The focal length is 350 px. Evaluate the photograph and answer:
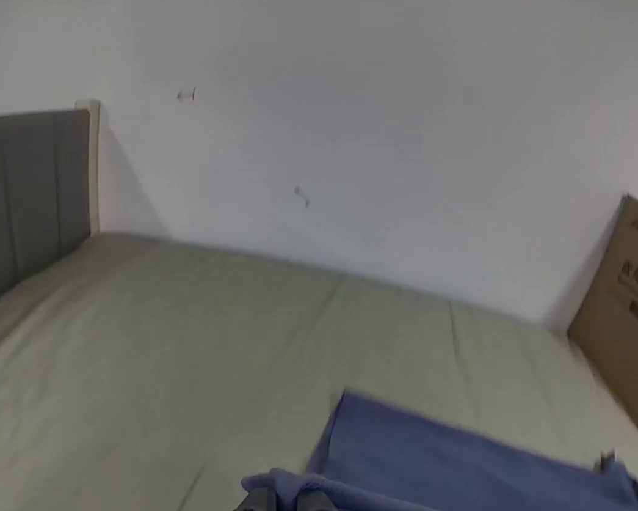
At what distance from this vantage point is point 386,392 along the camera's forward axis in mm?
479

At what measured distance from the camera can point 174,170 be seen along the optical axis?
88.2 cm

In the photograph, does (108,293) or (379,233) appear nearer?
(108,293)

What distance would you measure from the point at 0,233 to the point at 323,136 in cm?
76.2

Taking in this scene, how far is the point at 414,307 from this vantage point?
2.649 ft

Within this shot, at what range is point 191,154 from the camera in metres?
0.868

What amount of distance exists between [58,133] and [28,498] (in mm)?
800

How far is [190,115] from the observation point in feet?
2.743

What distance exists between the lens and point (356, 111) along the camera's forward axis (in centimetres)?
81.8

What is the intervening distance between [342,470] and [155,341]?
0.334m

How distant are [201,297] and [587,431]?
80.8cm

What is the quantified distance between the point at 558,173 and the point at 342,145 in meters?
0.596

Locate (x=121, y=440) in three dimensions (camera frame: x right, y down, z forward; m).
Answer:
(-0.215, 0.191, 0.293)

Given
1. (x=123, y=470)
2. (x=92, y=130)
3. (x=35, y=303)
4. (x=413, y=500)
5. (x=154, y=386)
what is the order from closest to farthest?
(x=123, y=470) < (x=413, y=500) < (x=154, y=386) < (x=35, y=303) < (x=92, y=130)

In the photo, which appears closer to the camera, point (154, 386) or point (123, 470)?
point (123, 470)

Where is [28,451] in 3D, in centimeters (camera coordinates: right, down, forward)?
(-31.2, 18.9, 23.5)

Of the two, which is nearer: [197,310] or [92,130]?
[197,310]

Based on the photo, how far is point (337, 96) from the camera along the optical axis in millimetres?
810

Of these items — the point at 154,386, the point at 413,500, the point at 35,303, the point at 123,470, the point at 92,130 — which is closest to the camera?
the point at 123,470

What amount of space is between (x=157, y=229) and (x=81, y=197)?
242mm

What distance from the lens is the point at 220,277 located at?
2.414 ft

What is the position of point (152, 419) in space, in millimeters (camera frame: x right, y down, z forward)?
(-192, 181, 332)

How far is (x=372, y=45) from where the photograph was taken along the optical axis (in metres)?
0.762
